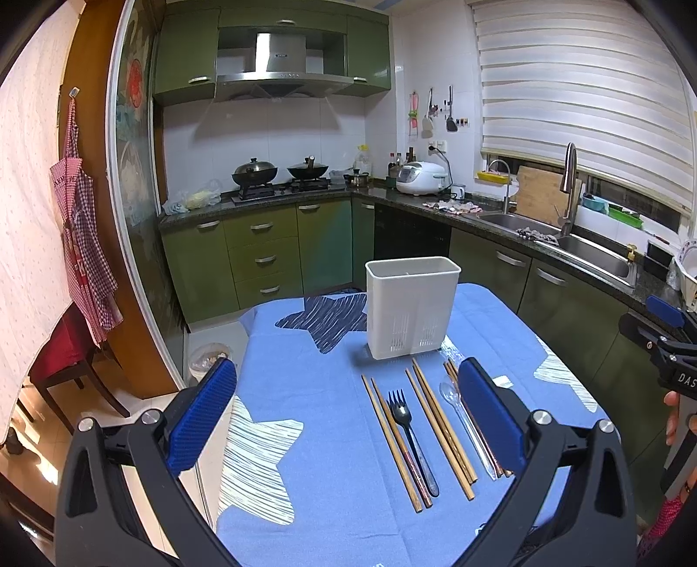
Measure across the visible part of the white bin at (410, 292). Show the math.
Real span ≈ 16.4 cm
Opposite edges: (412, 258), (415, 353)
Apparent span = √((415 − 412)² + (353 − 258)²) = 95 px
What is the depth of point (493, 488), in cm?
21.6
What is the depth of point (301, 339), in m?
0.497
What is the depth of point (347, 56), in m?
1.433
